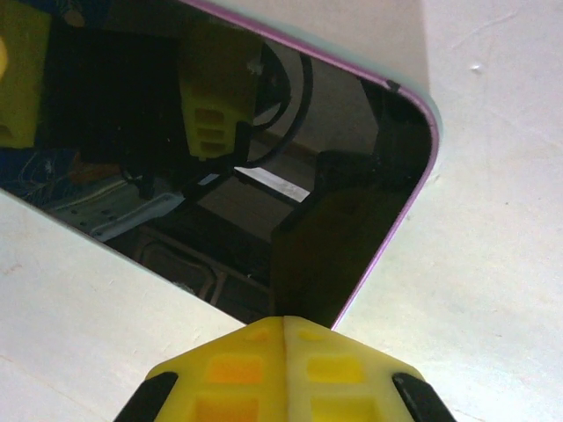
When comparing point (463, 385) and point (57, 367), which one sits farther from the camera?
point (57, 367)

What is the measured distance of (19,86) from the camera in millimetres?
92

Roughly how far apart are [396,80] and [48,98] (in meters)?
0.09

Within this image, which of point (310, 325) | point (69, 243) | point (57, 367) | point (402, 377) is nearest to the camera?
point (402, 377)

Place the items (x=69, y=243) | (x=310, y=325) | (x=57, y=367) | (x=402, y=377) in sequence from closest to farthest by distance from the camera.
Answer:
(x=402, y=377), (x=310, y=325), (x=69, y=243), (x=57, y=367)

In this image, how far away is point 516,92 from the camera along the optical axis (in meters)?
0.07

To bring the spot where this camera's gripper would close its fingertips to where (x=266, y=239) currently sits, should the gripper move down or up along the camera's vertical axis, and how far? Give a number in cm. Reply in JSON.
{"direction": "up", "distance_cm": 2.6}

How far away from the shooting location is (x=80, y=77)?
8.7 cm

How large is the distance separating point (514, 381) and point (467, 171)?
0.190ft

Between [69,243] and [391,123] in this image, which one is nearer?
[391,123]

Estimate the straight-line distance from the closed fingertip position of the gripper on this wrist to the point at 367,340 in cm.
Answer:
2.3

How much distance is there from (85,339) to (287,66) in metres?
0.12

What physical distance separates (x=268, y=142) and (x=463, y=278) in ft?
0.19

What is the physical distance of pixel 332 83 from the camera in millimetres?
73

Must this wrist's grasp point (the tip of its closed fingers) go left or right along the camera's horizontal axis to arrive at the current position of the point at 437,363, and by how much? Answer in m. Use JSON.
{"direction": "right", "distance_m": 0.041}

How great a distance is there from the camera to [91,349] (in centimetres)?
12.6

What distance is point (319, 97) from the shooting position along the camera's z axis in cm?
7.5

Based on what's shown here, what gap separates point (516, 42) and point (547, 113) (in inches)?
0.61

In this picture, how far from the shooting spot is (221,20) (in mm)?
75

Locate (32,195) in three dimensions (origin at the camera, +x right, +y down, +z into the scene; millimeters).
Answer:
(-76, -5, 105)

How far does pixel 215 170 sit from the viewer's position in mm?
86

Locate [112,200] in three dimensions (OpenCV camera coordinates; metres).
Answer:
(-0.047, -0.003, 0.097)

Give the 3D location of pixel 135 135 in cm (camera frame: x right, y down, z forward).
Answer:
(-3.7, -1.9, 8.8)

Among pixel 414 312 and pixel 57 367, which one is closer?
pixel 414 312

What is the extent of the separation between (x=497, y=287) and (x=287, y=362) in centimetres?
5.4

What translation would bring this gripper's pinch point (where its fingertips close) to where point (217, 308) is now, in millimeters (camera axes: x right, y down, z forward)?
(-20, -5, 8)

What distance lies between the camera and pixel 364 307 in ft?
0.30
